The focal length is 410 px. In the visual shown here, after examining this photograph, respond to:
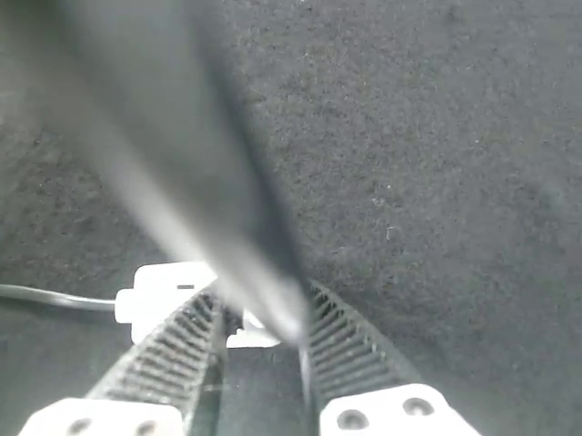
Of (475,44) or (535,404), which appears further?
(475,44)

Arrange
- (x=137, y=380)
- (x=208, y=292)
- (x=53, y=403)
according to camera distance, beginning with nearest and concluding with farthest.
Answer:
(x=137, y=380) < (x=208, y=292) < (x=53, y=403)

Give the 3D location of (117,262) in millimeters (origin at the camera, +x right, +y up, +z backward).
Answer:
(-66, -19, -162)

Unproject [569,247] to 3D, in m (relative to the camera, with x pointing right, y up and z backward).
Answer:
(0.120, -0.015, -0.174)

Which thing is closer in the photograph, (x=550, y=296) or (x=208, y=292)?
(x=208, y=292)

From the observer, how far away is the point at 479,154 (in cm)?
17.9

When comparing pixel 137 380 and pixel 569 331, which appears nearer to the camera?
pixel 137 380

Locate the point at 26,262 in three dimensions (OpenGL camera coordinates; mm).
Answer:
(-100, -19, -160)

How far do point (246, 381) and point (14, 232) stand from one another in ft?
0.35

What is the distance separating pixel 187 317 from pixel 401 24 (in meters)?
0.16

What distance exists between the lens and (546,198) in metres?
0.18

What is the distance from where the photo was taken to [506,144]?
18.1 cm

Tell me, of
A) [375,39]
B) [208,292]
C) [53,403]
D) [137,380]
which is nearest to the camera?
[137,380]

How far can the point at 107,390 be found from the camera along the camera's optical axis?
79 millimetres

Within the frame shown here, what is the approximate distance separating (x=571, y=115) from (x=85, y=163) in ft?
0.69

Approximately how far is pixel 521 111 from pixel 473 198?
47 millimetres

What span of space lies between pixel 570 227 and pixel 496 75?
0.07 metres

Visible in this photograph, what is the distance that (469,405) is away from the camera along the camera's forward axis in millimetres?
161

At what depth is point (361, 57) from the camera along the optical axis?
7.24 inches

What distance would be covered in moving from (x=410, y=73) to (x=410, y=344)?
11.6 centimetres

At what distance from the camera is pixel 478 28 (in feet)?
0.62

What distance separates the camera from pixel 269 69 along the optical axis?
180 mm

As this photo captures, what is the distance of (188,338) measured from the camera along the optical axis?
0.305 ft
